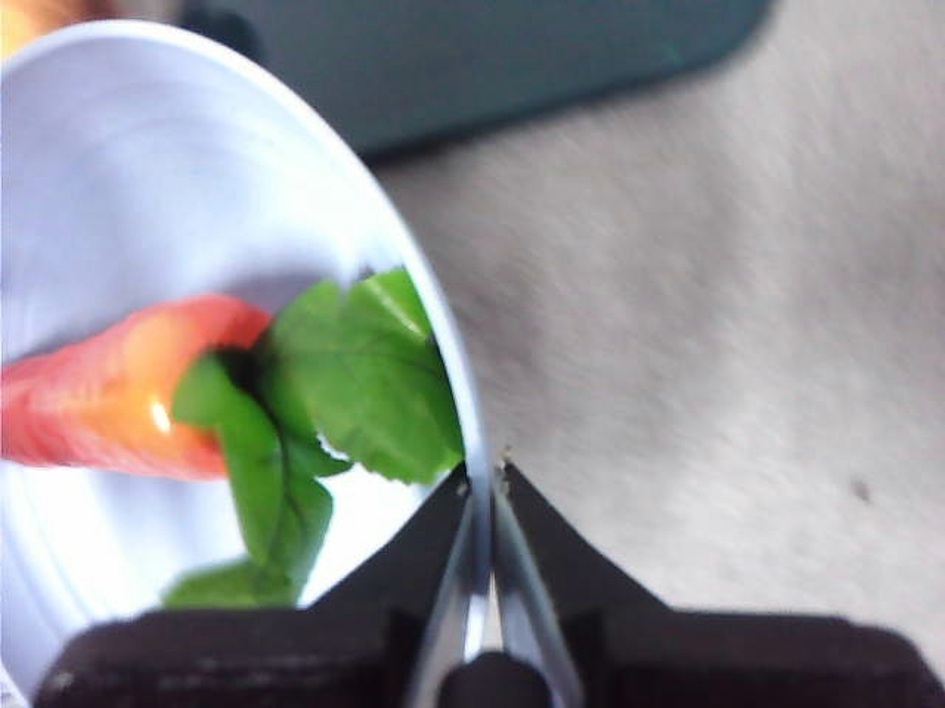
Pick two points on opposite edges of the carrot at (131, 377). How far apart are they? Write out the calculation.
Real size ~ 4.1 cm
Endpoints: (123, 470), (138, 312)
Size in the image = sqrt((138 - 123)**2 + (470 - 312)**2) = 159 px
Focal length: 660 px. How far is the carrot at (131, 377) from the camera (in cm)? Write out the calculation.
Distance = focal length * real size / size in the image = 660 * 4.1 / 159 = 17.0 cm
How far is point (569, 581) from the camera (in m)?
0.086
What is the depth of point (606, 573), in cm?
8.8
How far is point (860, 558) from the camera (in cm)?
19.0
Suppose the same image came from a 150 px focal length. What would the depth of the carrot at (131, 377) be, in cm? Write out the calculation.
Distance = focal length * real size / size in the image = 150 * 4.1 / 159 = 3.9 cm
